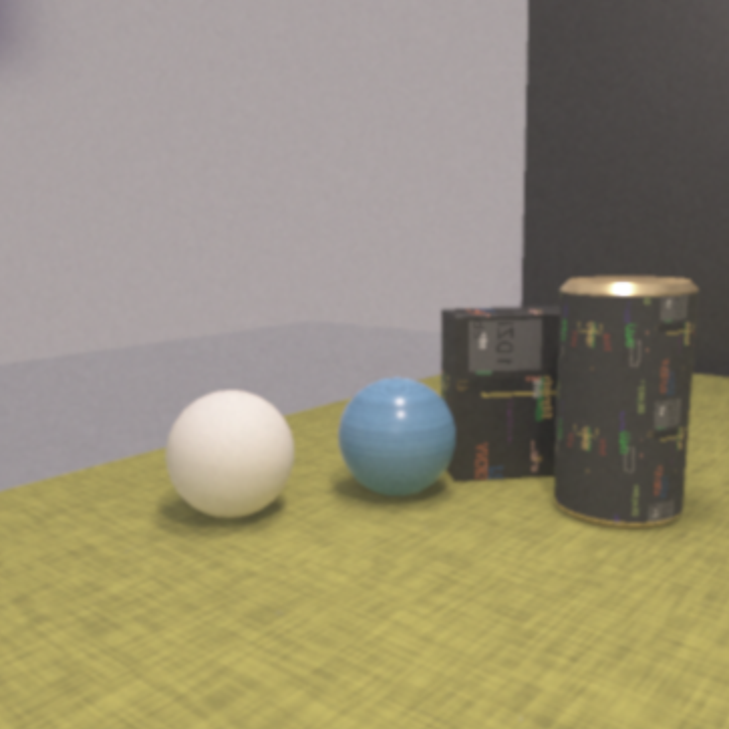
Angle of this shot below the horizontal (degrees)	10°
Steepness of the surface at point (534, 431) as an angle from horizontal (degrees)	90°
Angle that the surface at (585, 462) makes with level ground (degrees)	90°
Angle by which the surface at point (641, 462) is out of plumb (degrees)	0°
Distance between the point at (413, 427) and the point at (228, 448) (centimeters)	9.7 cm
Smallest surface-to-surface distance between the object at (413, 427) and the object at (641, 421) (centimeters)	5.5 cm
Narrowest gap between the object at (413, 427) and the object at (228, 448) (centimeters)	2.7 cm
